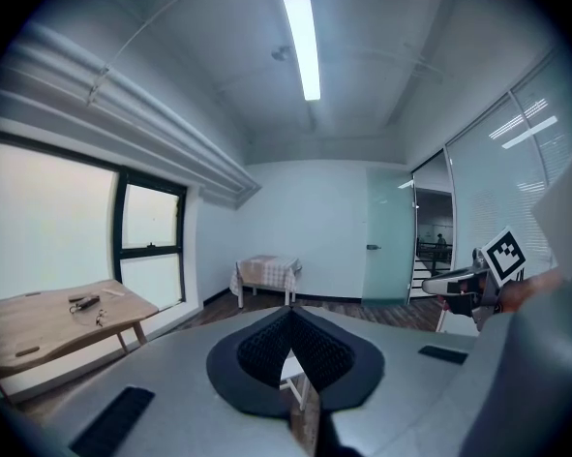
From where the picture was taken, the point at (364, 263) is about 222.3 cm away.
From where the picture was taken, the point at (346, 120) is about 246.5 cm away.
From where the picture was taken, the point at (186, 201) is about 187.1 cm away.
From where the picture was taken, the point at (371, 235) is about 217.9 cm away.
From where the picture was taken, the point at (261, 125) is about 265.7 cm away.
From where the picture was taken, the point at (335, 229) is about 237.0 cm away.
